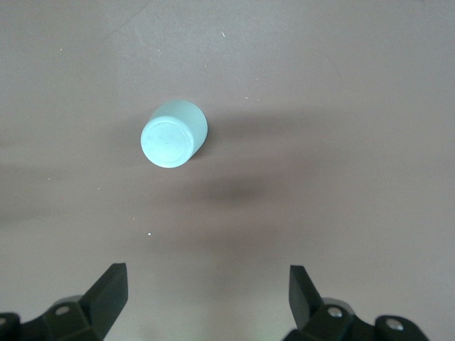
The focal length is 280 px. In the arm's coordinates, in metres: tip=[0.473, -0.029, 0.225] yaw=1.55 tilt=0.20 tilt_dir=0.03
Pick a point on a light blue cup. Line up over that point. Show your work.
Light blue cup: pixel (174, 133)
Spot straight below the gripper: (218, 163)
Offset right in the image ~ -0.042 m
Offset up in the image ~ 0.058 m
Image right, in the arm's axes = (cos(yaw), sin(yaw)) = (cos(1.55), sin(1.55)) = (0.021, 1.000)
Image up, in the arm's axes = (-sin(yaw), cos(yaw)) = (-1.000, 0.021)
Move = offset right * image right + offset up * image up = -0.042 * (0.021, 1.000) + 0.058 * (-1.000, 0.021) = (-0.059, -0.041) m
New position = tip + move = (0.473, -0.029) + (-0.059, -0.041) = (0.414, -0.070) m
Length of the move = sqrt((-0.059)**2 + (-0.041)**2) = 0.072 m
Lined up before the move (within 0.02 m)? 0.072 >= 0.02, so no
